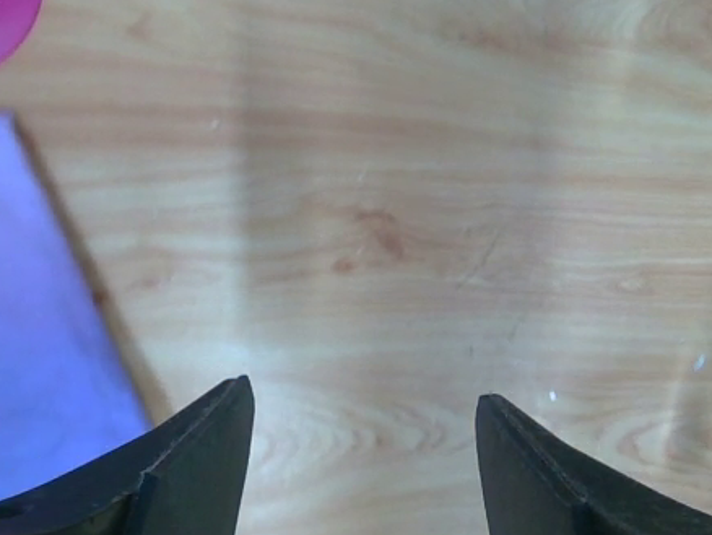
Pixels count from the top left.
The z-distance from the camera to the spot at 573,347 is 10.1 in.
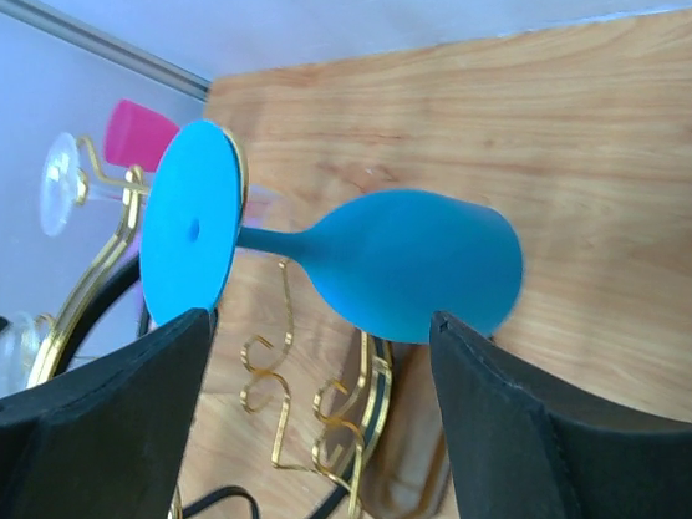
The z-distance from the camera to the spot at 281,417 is 20.9 in.
